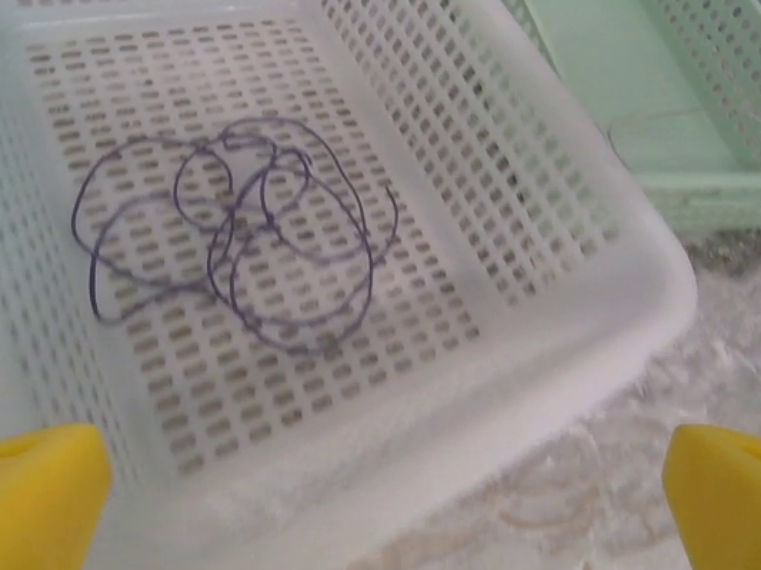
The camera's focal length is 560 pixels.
1. Give the lateral move that would center the gripper on the white basket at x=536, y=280. Measure in cm. Count left as positive.
-8.1
2. Along the approach direction, how far must the gripper still advance to reach the white basket, in cm?
19.1
